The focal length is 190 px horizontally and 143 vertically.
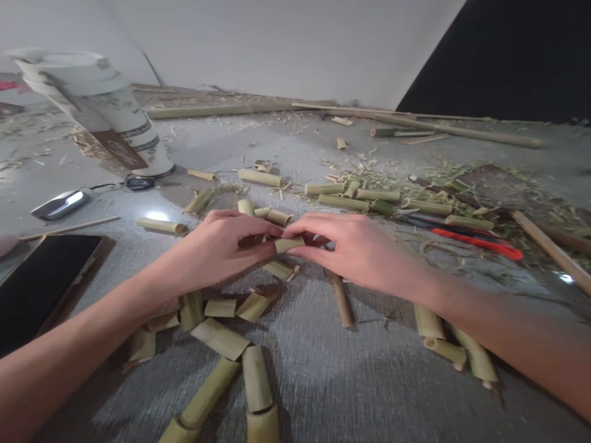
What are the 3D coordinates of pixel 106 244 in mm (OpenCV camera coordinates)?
(-244, 40, 246)

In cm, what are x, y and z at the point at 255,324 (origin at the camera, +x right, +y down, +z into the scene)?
(-4.2, 14.7, 20.6)

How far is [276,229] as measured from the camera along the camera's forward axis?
0.735ft

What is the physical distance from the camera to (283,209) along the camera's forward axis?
0.308 metres

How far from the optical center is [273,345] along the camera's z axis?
19.6 cm

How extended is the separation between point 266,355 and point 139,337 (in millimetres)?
123

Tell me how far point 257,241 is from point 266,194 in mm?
135

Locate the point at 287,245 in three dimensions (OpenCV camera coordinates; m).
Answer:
(-0.009, 0.035, 0.215)

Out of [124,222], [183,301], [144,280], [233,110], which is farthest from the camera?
[233,110]

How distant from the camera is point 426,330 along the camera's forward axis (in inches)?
7.91

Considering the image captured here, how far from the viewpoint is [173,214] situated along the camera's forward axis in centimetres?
28.5

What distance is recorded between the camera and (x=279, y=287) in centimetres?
23.2

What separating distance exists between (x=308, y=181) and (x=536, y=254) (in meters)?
0.367

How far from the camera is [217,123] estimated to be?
1.489ft

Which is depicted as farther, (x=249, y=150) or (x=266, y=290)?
(x=249, y=150)

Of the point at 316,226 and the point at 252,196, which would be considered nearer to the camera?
the point at 316,226

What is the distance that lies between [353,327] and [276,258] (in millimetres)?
131

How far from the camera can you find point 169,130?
423 mm

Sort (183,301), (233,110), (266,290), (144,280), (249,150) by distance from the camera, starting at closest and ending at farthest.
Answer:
(144,280), (183,301), (266,290), (249,150), (233,110)

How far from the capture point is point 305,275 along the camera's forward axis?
0.244 m

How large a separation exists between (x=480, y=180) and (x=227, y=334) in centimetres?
53.2

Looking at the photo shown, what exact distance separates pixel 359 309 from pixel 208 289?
0.581ft

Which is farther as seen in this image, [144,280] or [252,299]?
[252,299]
